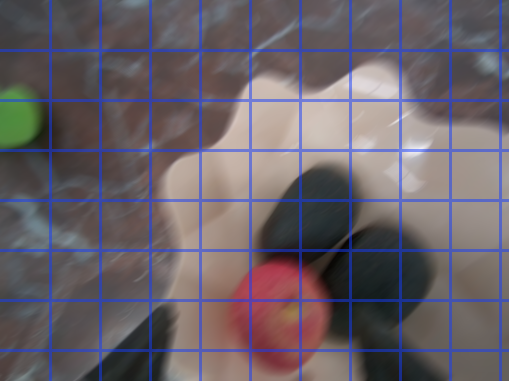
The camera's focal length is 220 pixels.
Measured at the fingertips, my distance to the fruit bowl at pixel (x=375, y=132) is 17 centimeters.
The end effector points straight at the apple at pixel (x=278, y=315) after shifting 1 centimeter to the right and 2 centimeters down.
